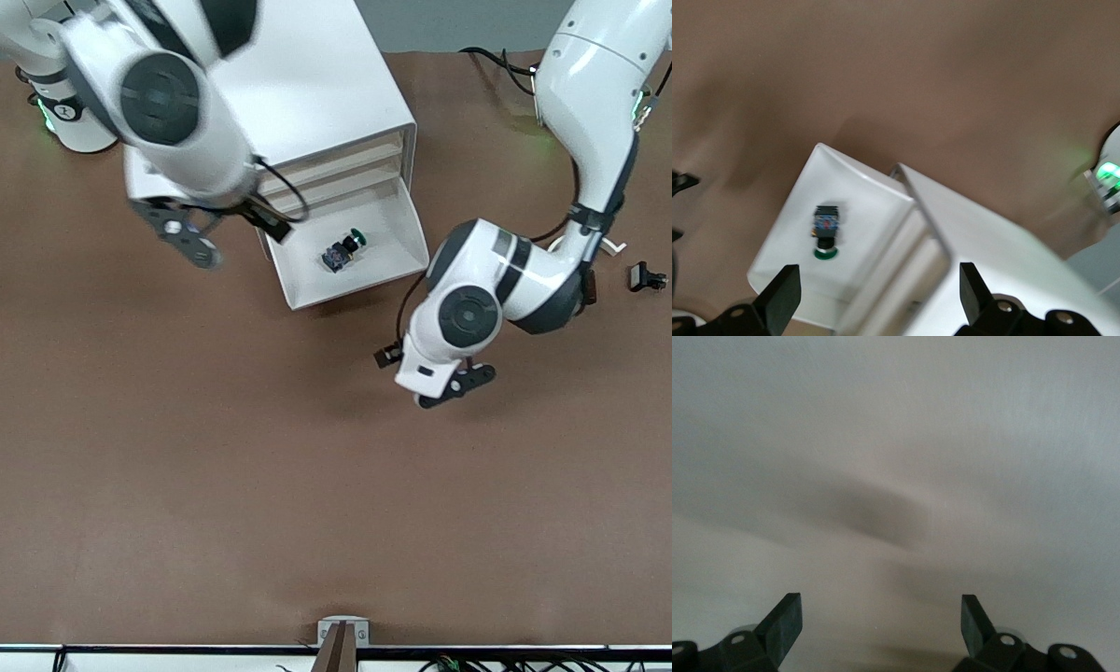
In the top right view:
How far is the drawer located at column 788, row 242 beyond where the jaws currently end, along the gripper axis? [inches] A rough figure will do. 12 inches
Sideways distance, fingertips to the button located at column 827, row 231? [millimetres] left: 103 millimetres
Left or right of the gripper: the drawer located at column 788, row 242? left
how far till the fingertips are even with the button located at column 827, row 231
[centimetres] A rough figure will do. 28 centimetres
